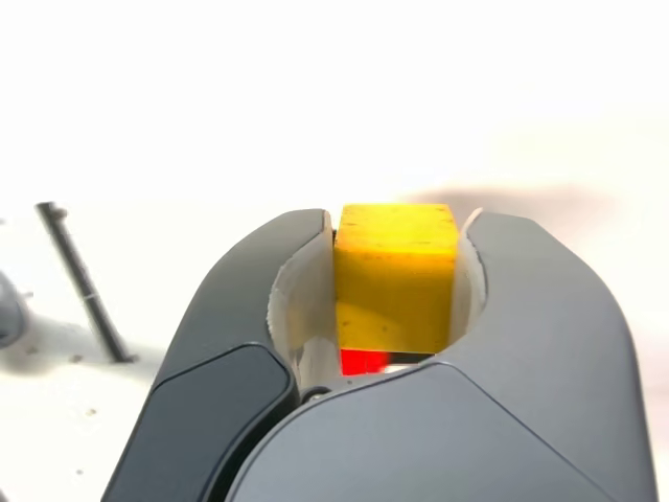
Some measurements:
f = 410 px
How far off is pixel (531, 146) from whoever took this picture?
20.7 cm
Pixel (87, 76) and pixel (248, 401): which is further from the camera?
pixel (87, 76)
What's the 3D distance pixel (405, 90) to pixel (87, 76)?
19.5 cm
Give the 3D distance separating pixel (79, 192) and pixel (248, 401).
28.7 cm
